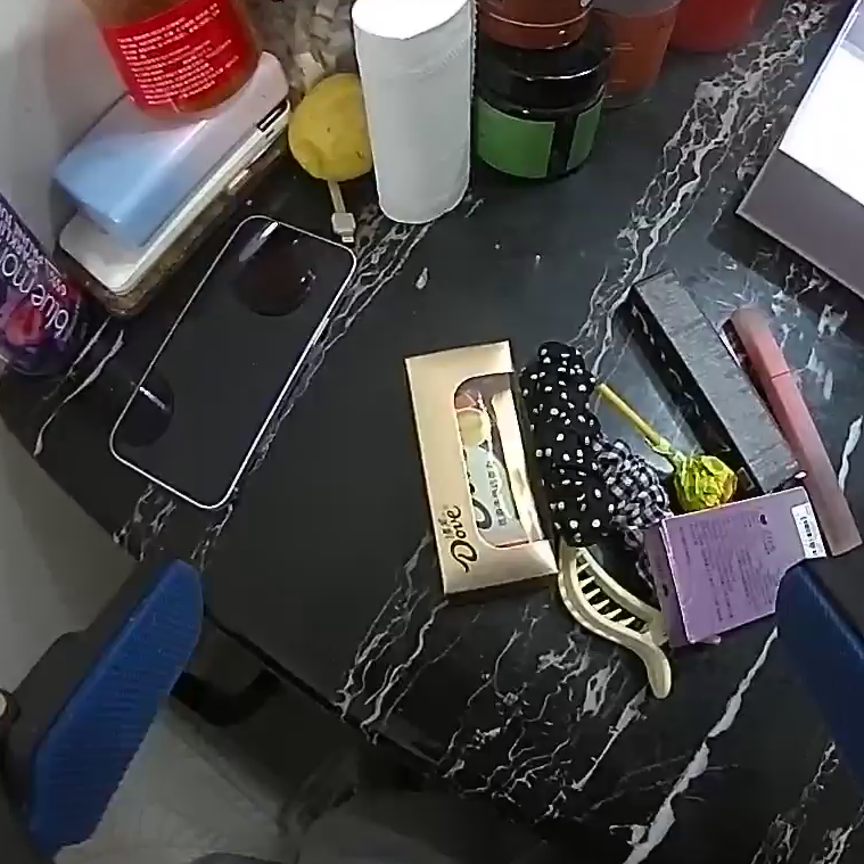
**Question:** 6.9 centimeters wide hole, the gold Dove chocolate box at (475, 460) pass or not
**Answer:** Yes

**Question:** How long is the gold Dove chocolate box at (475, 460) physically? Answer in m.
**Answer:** Estimated 0.097 meters.

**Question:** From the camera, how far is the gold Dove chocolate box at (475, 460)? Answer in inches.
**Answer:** Depth: 10.6 inches.

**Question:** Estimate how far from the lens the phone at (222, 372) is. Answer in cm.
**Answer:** 31.6 centimeters from the camera.

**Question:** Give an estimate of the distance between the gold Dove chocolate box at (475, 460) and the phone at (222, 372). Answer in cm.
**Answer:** My estimate is 13.3 centimeters.

